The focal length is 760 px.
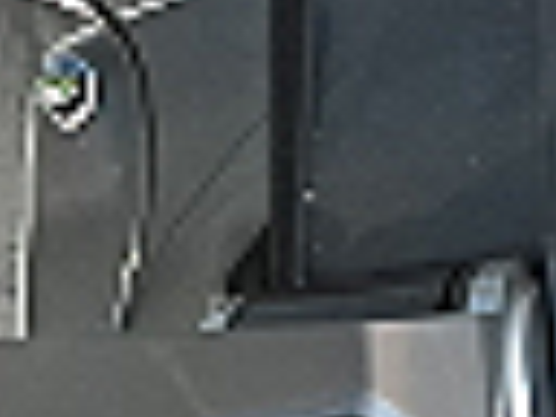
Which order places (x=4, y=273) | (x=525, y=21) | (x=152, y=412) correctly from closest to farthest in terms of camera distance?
(x=152, y=412)
(x=525, y=21)
(x=4, y=273)

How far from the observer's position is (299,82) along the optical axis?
56.5 cm

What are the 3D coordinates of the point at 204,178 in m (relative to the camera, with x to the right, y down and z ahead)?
(-0.050, -0.021, 0.558)

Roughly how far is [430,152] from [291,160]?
0.333 ft

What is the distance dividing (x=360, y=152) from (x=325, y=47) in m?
0.097

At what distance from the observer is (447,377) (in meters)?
0.290

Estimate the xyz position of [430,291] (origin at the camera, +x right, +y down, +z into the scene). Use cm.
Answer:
(7.3, 3.9, 35.8)

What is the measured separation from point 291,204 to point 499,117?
153 millimetres

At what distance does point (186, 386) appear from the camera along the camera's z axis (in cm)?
18.4

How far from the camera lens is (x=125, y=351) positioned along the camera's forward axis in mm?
171

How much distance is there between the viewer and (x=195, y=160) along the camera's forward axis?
0.567m

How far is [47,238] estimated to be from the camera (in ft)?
2.081

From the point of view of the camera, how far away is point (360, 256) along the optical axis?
0.497m

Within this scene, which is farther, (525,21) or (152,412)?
(525,21)

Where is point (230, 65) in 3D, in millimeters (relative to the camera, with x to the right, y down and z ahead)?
(-31, -101, 569)

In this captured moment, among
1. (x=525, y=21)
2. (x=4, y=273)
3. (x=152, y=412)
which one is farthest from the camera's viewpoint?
(x=4, y=273)

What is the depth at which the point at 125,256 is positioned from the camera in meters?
0.584

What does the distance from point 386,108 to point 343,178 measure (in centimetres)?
5.6

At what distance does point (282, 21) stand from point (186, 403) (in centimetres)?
42.6

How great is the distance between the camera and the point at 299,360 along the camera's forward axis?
0.739 feet

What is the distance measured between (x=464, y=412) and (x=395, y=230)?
0.672ft

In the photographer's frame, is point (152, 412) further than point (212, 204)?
No
